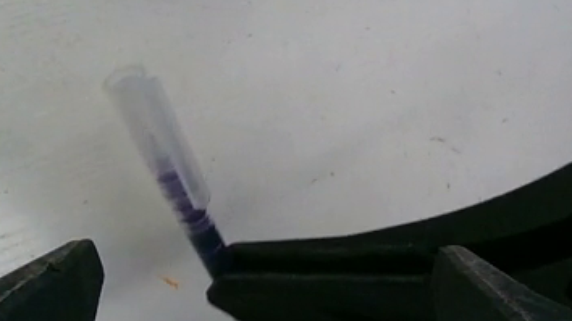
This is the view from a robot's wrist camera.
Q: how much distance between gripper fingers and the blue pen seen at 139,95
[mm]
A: 176 mm
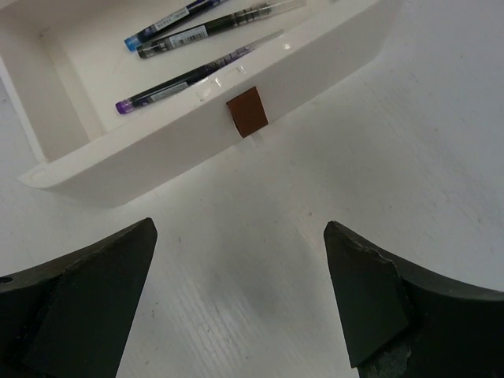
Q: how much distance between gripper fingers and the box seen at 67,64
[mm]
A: 225 mm
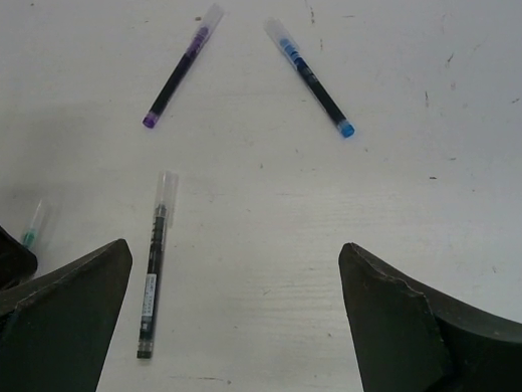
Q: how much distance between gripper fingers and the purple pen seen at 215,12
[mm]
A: 316 mm
